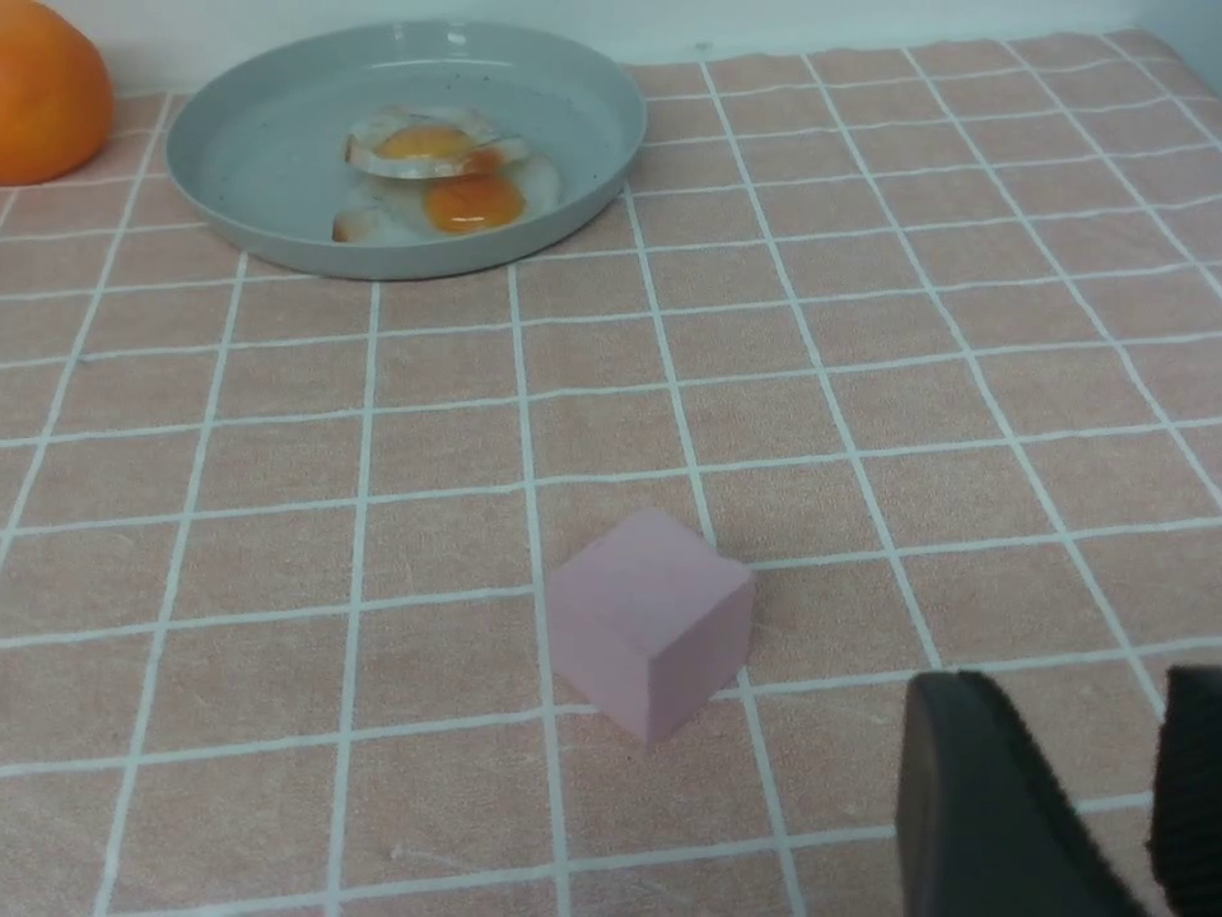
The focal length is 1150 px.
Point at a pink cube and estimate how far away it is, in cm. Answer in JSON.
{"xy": [647, 594], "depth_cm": 25.7}
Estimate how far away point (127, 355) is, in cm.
38.1
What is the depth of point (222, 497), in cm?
33.2
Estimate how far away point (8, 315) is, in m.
0.40
